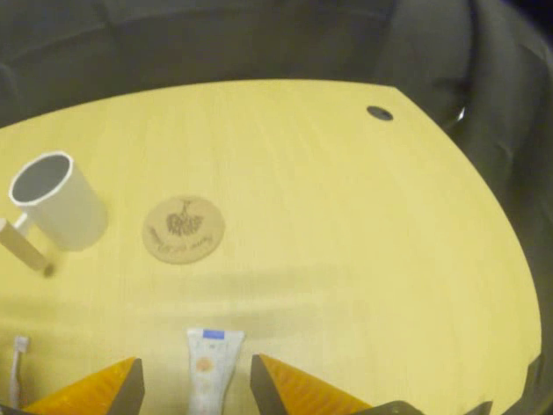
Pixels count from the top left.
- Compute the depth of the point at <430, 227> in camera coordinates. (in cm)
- Around 34.4 cm.
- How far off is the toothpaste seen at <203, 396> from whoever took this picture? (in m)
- Around 0.183 m.
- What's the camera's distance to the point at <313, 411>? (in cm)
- Around 8.2 cm.
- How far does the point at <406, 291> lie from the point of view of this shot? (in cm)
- Around 28.2 cm.
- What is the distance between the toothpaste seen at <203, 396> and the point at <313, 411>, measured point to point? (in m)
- Around 0.154 m.
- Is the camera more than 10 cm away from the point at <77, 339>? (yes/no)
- Yes.
